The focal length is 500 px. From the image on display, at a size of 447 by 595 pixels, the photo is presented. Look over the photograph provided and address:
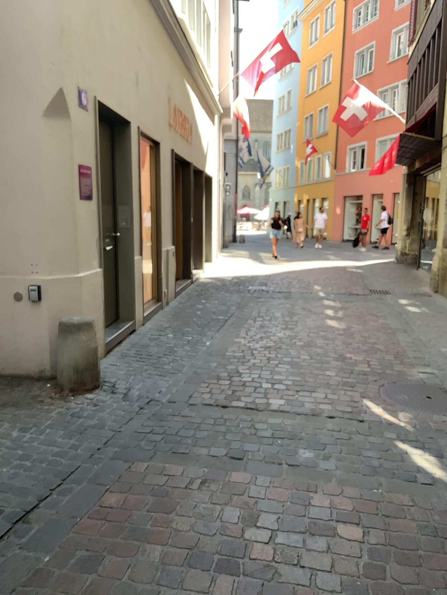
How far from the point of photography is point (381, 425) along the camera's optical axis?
131 inches

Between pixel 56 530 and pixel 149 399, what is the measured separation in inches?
61.8

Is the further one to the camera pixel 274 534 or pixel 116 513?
pixel 116 513

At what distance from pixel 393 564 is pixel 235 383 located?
2227 millimetres

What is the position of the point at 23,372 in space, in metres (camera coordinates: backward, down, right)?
(-4.08, 0.62, -1.64)

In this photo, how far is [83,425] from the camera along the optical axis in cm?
323

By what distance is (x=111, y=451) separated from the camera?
289 centimetres

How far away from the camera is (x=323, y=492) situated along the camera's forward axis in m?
2.47

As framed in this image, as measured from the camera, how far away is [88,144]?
429 centimetres

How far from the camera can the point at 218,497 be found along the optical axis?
241cm

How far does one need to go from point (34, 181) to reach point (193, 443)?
7.64 feet

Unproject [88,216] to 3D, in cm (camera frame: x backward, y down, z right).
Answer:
(-442, -70, -120)

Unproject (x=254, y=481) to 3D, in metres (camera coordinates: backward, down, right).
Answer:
(-2.57, 0.95, 0.15)

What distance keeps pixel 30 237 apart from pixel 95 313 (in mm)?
908

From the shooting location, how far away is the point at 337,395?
3.85 m

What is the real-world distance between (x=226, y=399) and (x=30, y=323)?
5.51ft

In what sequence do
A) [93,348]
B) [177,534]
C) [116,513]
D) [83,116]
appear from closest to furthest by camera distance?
[177,534] < [116,513] < [93,348] < [83,116]

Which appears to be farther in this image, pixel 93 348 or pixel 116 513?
pixel 93 348

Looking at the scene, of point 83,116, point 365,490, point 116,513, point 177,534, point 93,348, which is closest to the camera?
point 177,534

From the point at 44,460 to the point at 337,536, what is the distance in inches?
63.5

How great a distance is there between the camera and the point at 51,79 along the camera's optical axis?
12.4 ft

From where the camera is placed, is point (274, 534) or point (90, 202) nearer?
point (274, 534)

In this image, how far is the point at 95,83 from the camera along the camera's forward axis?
4547 mm
